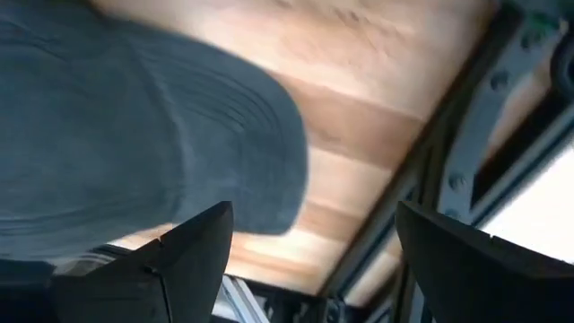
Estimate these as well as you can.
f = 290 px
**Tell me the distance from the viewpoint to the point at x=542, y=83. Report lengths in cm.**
Maybe 16 centimeters.

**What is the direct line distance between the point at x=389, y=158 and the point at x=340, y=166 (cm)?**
Approximately 4 centimeters.

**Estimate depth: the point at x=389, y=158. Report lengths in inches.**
That's 8 inches.

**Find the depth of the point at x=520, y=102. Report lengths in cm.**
Roughly 17 centimeters from the viewpoint.

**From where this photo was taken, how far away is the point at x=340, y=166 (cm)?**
Estimated at 22 centimeters.

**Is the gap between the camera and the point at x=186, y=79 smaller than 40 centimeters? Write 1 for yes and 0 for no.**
1

